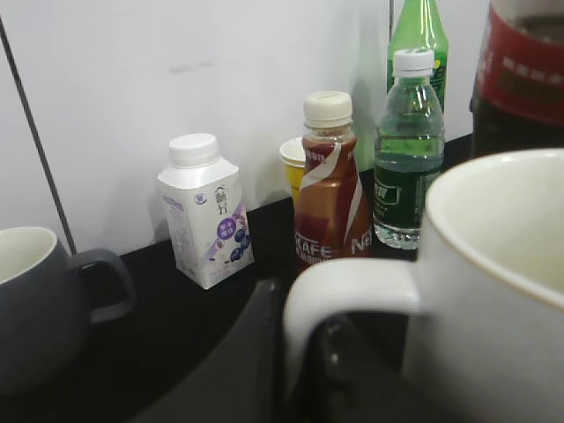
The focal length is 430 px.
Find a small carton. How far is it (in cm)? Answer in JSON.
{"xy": [204, 214], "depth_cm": 34.0}
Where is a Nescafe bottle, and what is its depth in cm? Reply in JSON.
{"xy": [330, 185], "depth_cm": 28.7}
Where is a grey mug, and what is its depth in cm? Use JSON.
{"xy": [48, 300], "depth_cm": 27.3}
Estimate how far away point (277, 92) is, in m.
0.46
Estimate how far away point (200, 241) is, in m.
0.34
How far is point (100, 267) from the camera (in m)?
0.40
